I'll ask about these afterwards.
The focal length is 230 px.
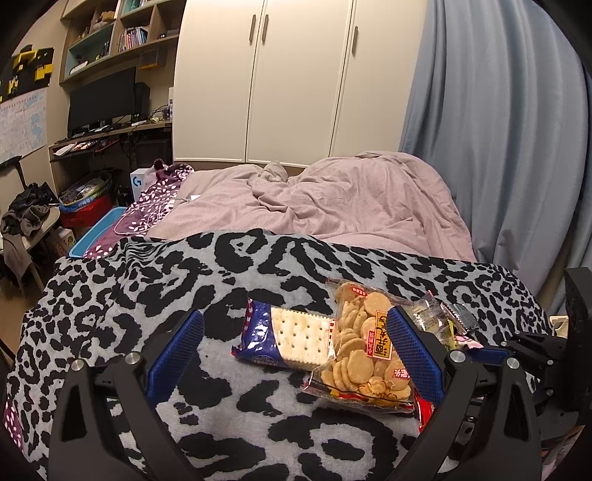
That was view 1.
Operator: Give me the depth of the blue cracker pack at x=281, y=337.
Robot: 160 millimetres.
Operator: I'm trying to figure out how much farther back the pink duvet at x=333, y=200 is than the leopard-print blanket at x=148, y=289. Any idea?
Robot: 575 millimetres.
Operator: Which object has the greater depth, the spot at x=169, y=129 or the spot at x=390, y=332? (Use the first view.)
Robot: The spot at x=169, y=129.
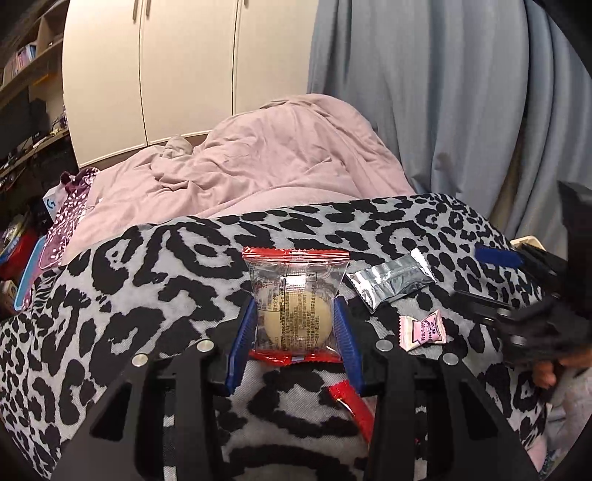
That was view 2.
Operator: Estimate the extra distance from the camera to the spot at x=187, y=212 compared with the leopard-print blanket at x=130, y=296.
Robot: 318 millimetres.
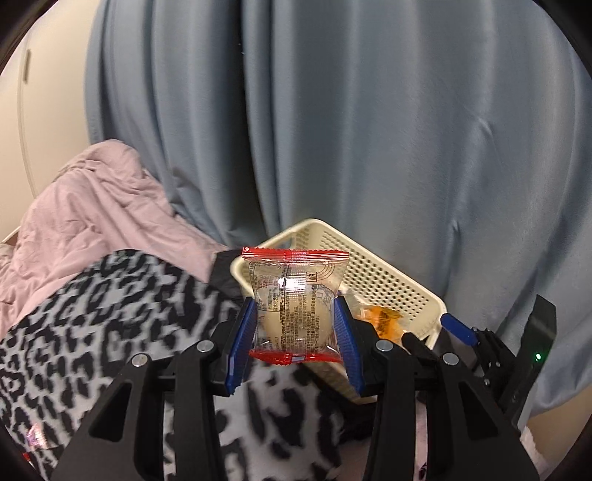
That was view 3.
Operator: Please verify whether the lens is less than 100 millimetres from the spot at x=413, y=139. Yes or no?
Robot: No.
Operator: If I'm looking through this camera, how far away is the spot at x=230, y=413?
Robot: 148 millimetres.
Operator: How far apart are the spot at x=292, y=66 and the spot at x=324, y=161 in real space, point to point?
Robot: 164 millimetres.
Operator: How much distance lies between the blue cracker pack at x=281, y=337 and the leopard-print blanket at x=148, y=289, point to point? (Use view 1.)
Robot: 147 millimetres.
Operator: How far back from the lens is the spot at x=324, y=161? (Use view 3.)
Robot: 350 millimetres.
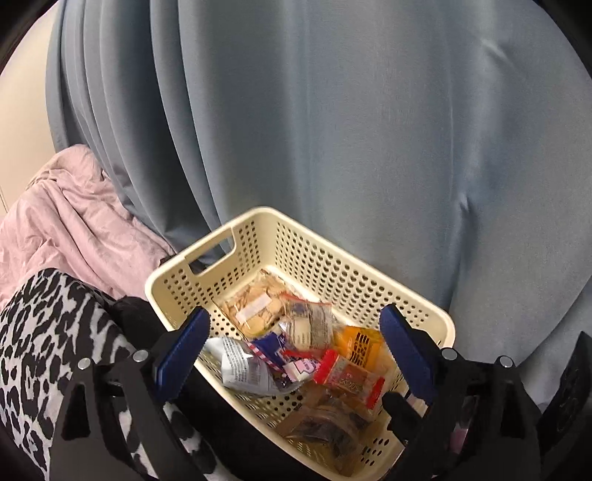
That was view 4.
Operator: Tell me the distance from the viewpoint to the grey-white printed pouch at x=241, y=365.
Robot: 179 millimetres.
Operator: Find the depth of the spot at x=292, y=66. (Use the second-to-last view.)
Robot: 229 millimetres.
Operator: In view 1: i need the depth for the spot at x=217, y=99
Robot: 962 millimetres.
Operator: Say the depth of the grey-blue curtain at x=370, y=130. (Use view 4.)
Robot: 152 millimetres.
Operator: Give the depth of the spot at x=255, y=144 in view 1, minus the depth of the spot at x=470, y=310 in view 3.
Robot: 879 millimetres.
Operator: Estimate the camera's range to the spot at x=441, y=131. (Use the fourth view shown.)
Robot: 124 millimetres.
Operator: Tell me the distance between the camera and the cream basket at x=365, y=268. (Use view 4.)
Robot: 241 millimetres.
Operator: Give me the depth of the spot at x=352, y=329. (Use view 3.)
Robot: 88 millimetres.
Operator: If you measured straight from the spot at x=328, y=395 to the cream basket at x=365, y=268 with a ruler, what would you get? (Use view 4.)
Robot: 138 millimetres.
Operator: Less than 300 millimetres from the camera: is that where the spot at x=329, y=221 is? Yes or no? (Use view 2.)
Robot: Yes.
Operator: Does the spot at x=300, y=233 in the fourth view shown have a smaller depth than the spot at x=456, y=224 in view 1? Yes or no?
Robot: Yes.
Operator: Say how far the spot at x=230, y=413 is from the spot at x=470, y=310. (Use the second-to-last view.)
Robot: 318 millimetres.
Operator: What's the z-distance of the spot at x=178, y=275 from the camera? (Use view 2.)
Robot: 174 millimetres.
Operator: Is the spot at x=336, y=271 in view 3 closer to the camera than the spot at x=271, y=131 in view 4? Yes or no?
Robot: Yes.
